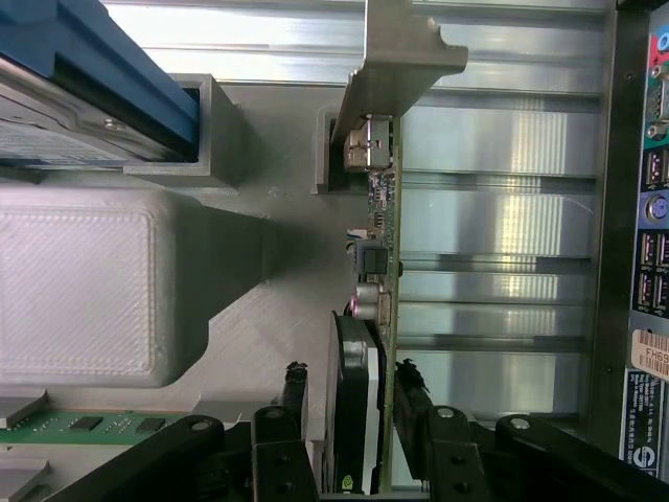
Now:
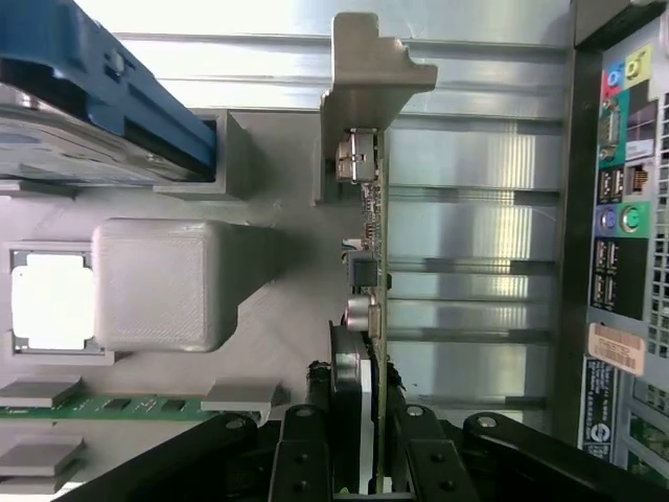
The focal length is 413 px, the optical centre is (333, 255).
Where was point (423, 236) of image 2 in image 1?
[438, 229]
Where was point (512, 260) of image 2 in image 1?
[540, 257]
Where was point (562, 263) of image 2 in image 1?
[600, 259]
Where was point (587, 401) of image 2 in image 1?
[629, 420]
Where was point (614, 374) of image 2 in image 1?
[660, 389]
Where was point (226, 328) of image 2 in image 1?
[188, 348]
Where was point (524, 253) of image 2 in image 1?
[553, 249]
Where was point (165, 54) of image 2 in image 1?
[143, 20]
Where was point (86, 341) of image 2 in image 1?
hidden
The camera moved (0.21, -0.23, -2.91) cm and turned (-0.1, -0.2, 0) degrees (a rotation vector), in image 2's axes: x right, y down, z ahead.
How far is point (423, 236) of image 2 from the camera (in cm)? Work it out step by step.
Match in image 1: (438, 229)
Lens distortion: small
With the camera's turn undone = (438, 229) rotated by (0.1, 0.2, 0) degrees = (440, 228)
Disparity in x = 440 − 423 = 17 px
Pixels from centre = 440 − 333 = 107 px
Depth = (focal length × move right − pixels from centre × move ahead) / disparity = (413 × 0.21 − 107 × (-2.91)) / 17 = (86.73 − (-311.37)) / 17 = 398.1 / 17 = 23.4 cm
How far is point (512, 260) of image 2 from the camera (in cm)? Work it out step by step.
Match in image 1: (540, 257)
Lens distortion: small
With the camera's turn undone = (540, 257) rotated by (0.1, 0.2, 0) degrees = (542, 256)
Disparity in x = 542 − 512 = 30 px
Pixels from centre = 542 − 333 = 209 px
Depth = (focal length × move right − pixels from centre × move ahead) / disparity = (413 × 0.21 − 209 × (-2.91)) / 30 = (86.73 − (-608.19)) / 30 = 694.92 / 30 = 23.2 cm
